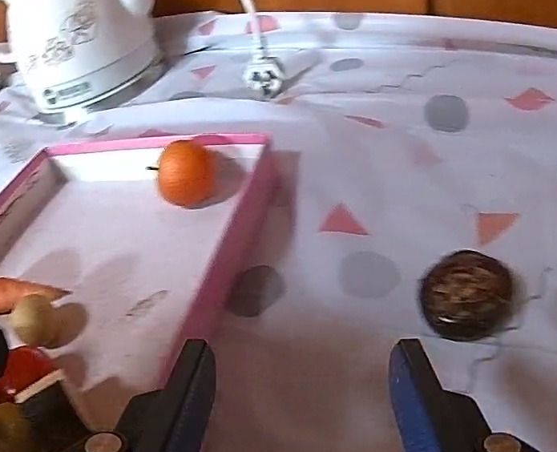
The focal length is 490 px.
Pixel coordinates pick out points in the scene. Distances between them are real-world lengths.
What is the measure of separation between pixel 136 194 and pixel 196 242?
0.075 meters

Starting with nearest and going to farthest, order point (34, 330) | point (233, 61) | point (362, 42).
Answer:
point (34, 330), point (362, 42), point (233, 61)

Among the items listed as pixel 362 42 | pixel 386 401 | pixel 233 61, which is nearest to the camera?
pixel 386 401

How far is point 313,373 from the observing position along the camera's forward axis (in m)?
0.198

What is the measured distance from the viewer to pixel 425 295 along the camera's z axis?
20.1 cm

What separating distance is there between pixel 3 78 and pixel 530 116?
673 millimetres

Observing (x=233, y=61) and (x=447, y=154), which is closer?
(x=447, y=154)

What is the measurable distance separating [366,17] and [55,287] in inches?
13.56

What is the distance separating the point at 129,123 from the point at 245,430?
0.289m

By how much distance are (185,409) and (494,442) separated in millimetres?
57

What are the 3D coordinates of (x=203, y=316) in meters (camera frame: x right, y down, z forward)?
(-0.032, 0.038, 0.205)

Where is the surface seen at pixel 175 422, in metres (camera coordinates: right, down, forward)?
(-0.019, 0.036, 0.084)

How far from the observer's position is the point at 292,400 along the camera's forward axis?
0.624ft

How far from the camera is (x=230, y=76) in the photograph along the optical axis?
0.439m

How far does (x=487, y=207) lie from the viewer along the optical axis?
0.259 m

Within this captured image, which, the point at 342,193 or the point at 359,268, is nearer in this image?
the point at 359,268

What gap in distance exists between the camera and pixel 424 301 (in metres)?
0.201

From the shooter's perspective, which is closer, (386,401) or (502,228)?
(386,401)

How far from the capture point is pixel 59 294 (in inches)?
10.09

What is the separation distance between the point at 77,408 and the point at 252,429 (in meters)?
0.069

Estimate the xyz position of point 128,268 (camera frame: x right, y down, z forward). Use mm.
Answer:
(-83, 23, 264)

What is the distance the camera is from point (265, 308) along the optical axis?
8.94 inches

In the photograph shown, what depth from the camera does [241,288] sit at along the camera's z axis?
0.783ft
